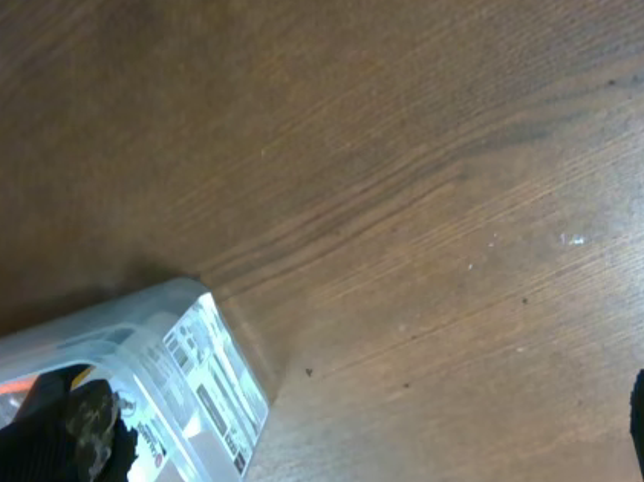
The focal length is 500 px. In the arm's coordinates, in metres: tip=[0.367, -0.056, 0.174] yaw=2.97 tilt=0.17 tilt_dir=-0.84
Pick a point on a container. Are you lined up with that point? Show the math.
Container: pixel (156, 345)
Going straight down, the gripper lands at: (403, 184)
Error right in the image ≈ -0.113 m
Error up in the image ≈ -0.068 m
Image right, in the arm's axes = (cos(yaw), sin(yaw)) = (cos(2.97), sin(2.97)) = (-0.985, 0.171)
Image up, in the arm's axes = (-sin(yaw), cos(yaw)) = (-0.171, -0.985)
Move = error right * image right + error up * image up = -0.113 * (-0.985, 0.171) + (-0.068) * (-0.171, -0.985) = (0.123, 0.048) m
Target = tip + move = (0.367, -0.056) + (0.123, 0.048) = (0.490, -0.008) m
Length of the move = sqrt(0.123^2 + 0.048^2) = 0.132 m
Lined up (within 0.02 m)? 0.132 >= 0.02, so no
